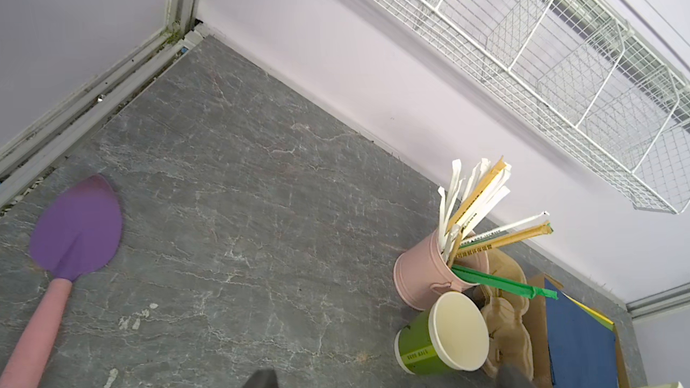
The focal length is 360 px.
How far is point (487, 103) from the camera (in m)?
0.656
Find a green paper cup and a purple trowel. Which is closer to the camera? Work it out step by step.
Green paper cup: pixel (444, 340), depth ≈ 43.2 cm
Purple trowel: pixel (75, 237), depth ≈ 37.7 cm
Comparison: 37.7 < 43.2
Answer: purple trowel
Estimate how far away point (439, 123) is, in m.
0.698
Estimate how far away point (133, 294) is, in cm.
38.5
